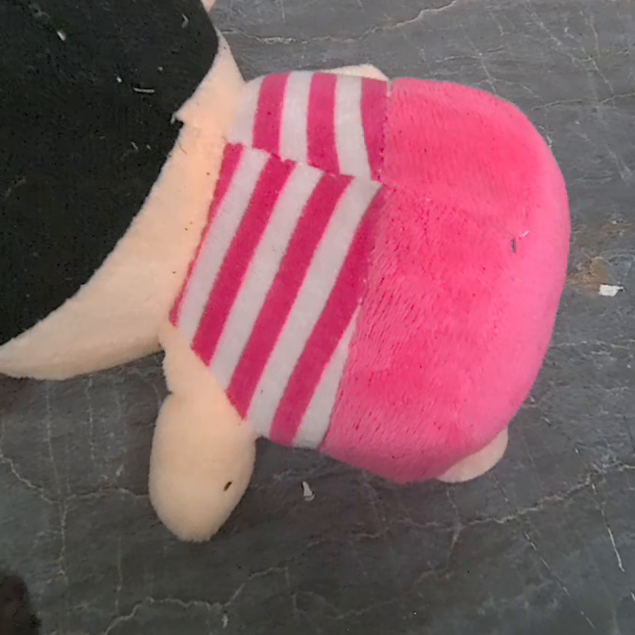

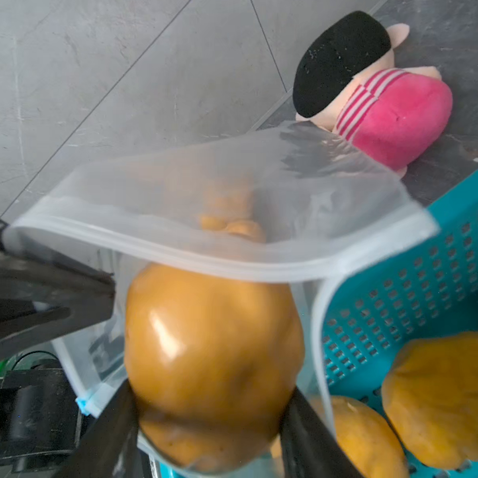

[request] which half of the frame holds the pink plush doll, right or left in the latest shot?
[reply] Right.
